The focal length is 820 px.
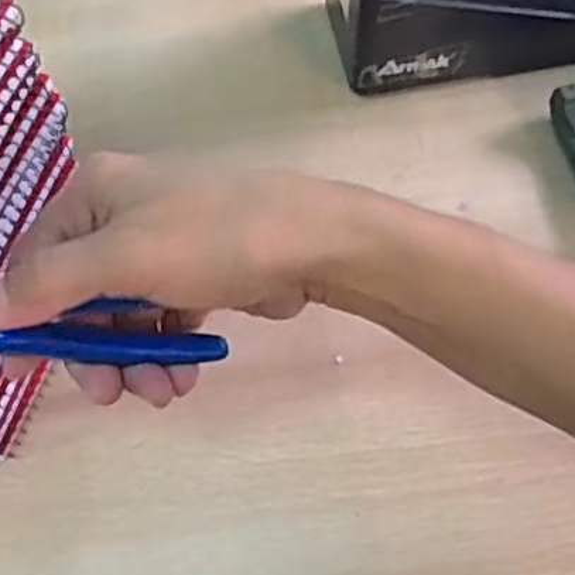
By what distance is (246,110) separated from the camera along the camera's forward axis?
18.88 inches

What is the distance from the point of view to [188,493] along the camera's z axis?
15.06 inches

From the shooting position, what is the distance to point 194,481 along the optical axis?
384 mm

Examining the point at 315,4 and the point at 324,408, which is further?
the point at 315,4

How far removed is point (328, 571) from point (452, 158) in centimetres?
23.1

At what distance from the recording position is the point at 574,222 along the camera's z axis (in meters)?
0.440

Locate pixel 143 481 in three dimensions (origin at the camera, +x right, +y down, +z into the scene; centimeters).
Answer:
(-6.7, 8.9, 38.3)

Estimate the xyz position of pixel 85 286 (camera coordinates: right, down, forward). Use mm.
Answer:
(-60, -1, 242)

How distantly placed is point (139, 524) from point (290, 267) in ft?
0.615

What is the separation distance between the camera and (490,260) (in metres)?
0.261

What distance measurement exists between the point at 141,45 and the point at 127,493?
0.886ft

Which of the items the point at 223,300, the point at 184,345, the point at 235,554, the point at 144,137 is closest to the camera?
the point at 223,300

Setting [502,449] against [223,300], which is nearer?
[223,300]

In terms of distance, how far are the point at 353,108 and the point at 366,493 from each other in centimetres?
22.0

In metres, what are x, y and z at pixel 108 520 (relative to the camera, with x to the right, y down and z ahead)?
(-0.082, 0.106, 0.378)

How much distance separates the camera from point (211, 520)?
37.9 cm

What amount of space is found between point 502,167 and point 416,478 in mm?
181

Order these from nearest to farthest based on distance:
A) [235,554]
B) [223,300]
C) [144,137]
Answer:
[223,300] → [235,554] → [144,137]

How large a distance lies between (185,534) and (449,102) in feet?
0.909

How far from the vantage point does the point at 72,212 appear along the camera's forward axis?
0.263 m

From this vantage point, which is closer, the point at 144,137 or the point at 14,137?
the point at 14,137

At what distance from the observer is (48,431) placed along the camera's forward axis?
393 mm

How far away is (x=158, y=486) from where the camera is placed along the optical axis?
0.383 metres
